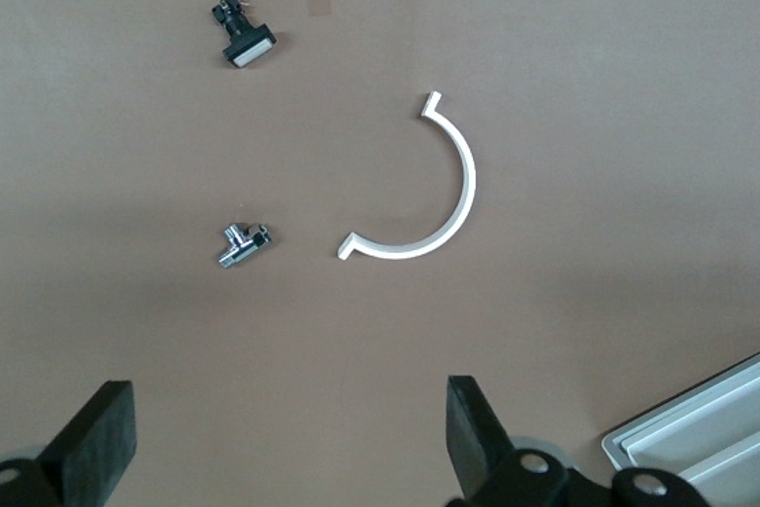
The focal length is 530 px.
**Question:** how far is the curved white plastic strip in front of gripper along the direction its pointing
Measure in m. Number only.
**Answer:** 0.385

**Question:** What lateral offset separates the curved white plastic strip from the gripper's fingertips (m)?
**Answer:** right: 0.038

